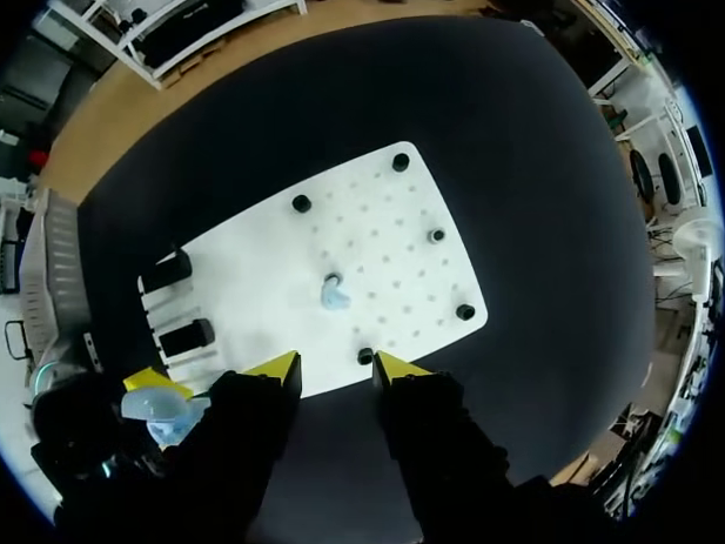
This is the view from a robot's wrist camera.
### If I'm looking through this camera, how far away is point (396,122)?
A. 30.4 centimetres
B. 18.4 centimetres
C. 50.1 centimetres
B

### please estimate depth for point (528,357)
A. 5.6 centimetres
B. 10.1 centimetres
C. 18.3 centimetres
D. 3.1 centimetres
C

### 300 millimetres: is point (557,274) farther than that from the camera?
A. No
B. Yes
A

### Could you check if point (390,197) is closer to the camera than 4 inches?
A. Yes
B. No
B

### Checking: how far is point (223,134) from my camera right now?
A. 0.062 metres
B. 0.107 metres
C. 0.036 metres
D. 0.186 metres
D

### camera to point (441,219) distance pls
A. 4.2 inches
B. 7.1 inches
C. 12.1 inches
B

